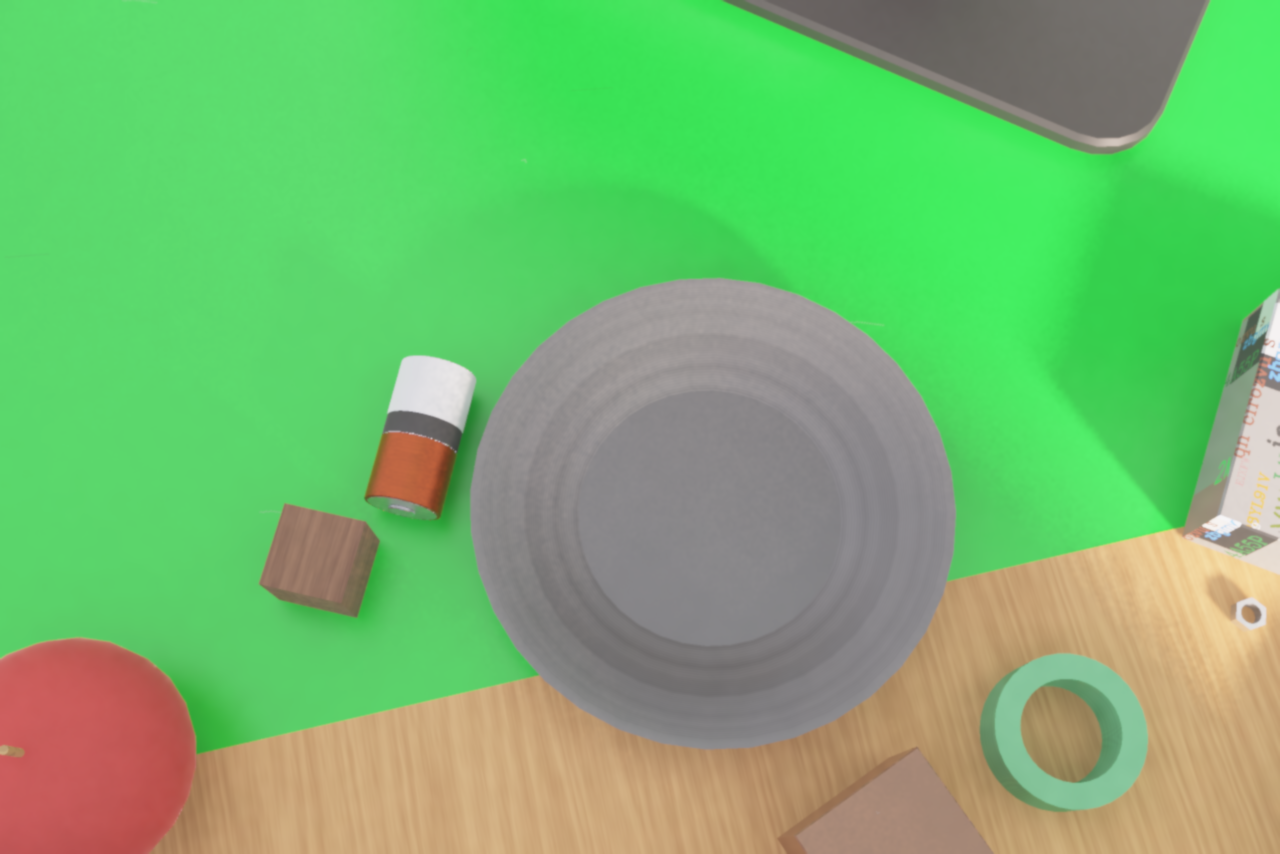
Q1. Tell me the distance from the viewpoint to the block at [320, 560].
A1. The depth is 16.8 inches.

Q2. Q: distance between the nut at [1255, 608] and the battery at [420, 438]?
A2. Approximately 11.2 inches.

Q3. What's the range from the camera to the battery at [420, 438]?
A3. The depth is 17.3 inches.

